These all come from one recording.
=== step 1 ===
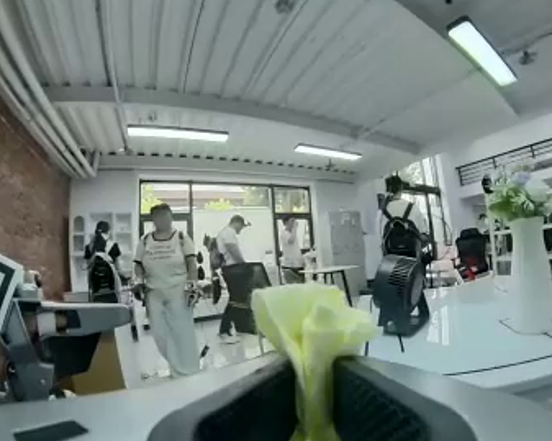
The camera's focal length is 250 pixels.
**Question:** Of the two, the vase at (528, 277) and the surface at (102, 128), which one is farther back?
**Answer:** The surface at (102, 128).

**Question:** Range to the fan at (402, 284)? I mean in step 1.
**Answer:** 0.50 metres.

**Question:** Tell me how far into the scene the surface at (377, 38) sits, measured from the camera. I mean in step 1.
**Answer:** 1.89 metres.

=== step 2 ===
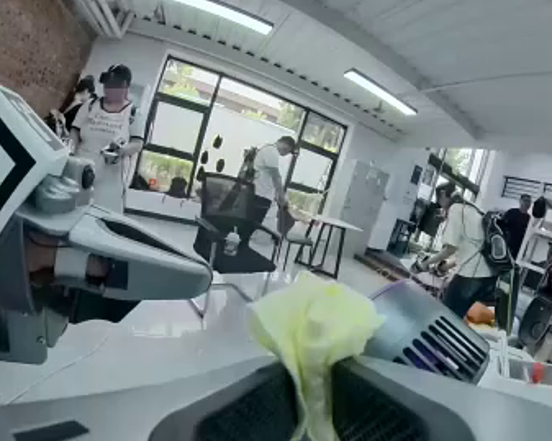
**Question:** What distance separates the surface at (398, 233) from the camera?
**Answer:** 5.03 metres.

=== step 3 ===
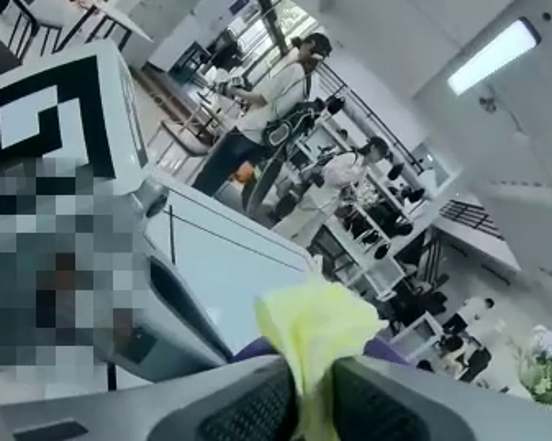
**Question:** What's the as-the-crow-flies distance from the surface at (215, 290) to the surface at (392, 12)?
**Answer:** 3.39 metres.

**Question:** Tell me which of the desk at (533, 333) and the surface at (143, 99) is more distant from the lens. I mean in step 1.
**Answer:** The surface at (143, 99).

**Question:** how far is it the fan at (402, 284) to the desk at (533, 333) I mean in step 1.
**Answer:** 0.31 metres.

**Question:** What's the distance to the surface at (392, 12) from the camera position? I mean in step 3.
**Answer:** 2.17 metres.

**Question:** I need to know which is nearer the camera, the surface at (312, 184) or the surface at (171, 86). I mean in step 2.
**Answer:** The surface at (171, 86).

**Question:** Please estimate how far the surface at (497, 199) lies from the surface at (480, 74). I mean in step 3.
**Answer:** 2.62 metres.

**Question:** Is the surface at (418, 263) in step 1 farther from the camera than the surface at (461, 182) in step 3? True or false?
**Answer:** False.

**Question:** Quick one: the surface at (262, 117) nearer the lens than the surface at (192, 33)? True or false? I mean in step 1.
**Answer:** False.

